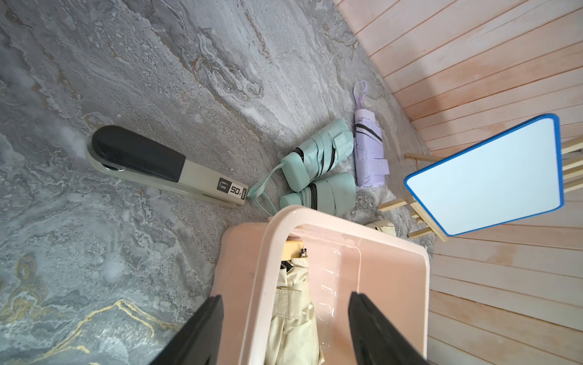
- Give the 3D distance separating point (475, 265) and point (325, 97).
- 28.3 inches
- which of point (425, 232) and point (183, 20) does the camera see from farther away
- point (425, 232)
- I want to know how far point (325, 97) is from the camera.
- 15.7 inches
